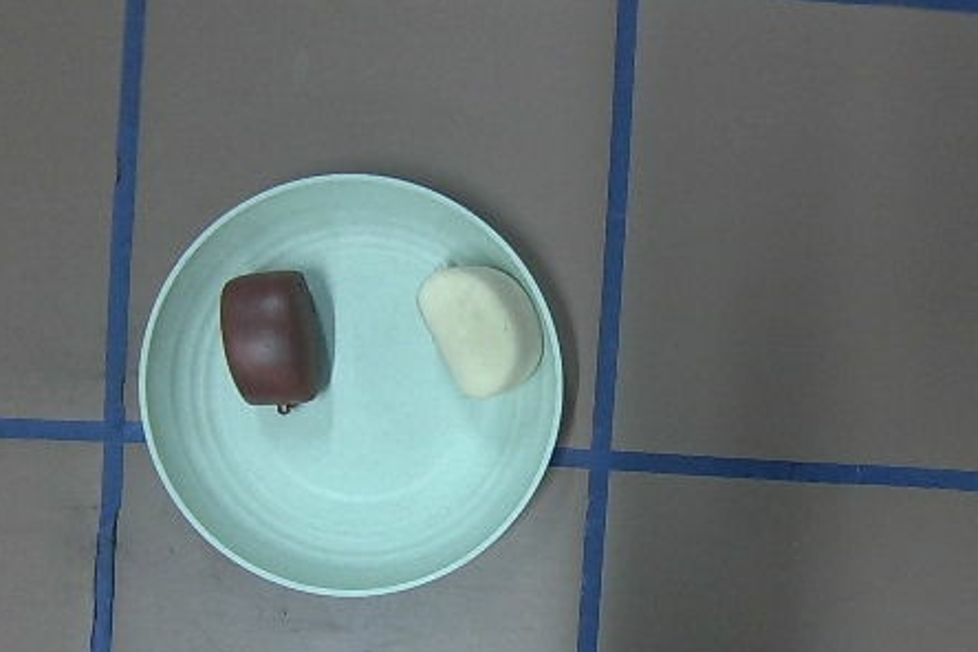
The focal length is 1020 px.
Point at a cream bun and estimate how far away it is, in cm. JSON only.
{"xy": [481, 331], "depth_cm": 46.7}
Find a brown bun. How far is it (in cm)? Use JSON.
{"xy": [276, 335], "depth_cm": 46.6}
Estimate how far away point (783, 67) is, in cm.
51.2
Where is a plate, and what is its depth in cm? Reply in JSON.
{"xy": [351, 509], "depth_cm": 50.8}
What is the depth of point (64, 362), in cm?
50.8
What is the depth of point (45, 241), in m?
0.51
